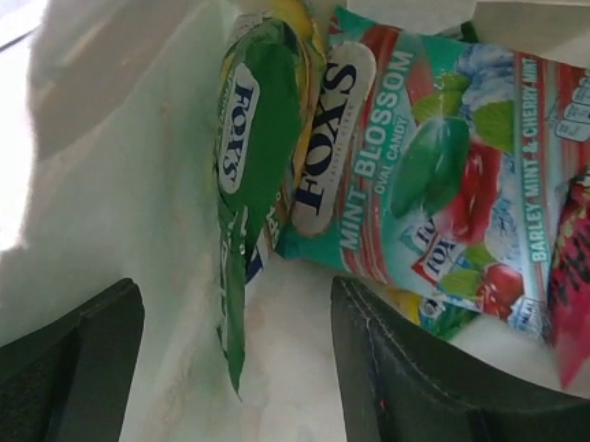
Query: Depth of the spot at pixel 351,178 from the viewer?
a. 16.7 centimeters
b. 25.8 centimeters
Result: b. 25.8 centimeters
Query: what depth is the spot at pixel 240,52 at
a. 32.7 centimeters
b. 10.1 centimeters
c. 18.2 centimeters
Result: c. 18.2 centimeters
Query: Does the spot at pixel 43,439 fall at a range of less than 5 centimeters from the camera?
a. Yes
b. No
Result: b. No
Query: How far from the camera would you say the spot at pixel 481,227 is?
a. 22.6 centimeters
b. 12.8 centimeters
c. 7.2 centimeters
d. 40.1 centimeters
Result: a. 22.6 centimeters
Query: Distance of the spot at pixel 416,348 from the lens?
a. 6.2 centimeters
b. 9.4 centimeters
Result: b. 9.4 centimeters
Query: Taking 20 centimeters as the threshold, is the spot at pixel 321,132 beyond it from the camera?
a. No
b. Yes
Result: b. Yes
